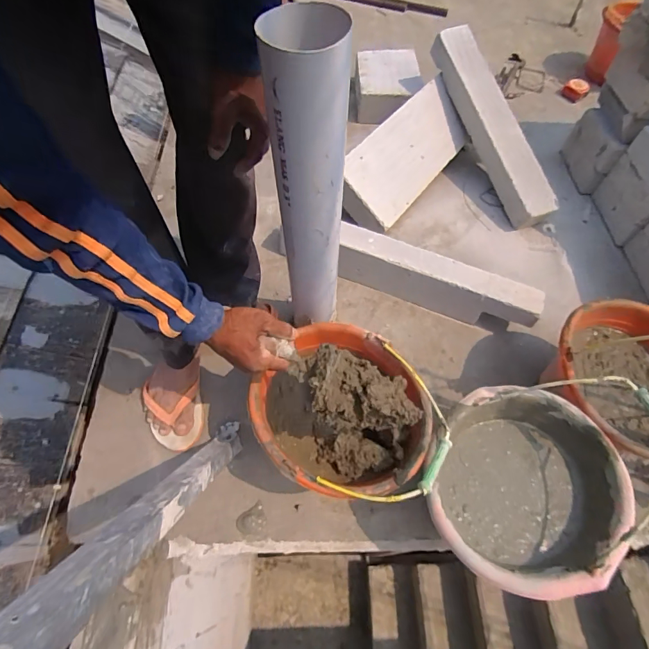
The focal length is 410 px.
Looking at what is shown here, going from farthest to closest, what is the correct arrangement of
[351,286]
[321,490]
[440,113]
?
[440,113] → [351,286] → [321,490]

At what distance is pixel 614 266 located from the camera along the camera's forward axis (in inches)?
42.82

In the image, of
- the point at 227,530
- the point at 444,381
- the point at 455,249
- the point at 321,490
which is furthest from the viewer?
the point at 455,249

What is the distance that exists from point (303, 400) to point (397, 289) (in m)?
0.390

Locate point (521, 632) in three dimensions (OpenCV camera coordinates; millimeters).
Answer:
(1006, 1572, 2077)

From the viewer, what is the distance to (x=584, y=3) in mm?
1770

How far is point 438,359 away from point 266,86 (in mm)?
666

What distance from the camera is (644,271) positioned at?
1030mm

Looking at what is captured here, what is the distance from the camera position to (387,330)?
937 millimetres

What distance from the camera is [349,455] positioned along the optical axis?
0.647 metres

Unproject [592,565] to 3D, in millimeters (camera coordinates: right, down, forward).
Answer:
(355, 319, 539)

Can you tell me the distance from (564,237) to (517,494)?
33.78 inches

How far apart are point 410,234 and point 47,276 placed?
50.12 inches

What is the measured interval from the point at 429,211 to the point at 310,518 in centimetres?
86.6

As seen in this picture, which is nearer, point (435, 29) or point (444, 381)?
point (444, 381)

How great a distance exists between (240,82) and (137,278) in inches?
10.58

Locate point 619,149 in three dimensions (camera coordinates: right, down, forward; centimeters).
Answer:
(79.4, -47.0, 109.5)

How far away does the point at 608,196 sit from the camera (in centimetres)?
114.3

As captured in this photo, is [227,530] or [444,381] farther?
[444,381]

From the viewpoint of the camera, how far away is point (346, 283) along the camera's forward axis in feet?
3.179

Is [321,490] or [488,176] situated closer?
[321,490]

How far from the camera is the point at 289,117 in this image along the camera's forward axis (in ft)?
1.335

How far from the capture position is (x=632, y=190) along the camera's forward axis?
106.5 cm
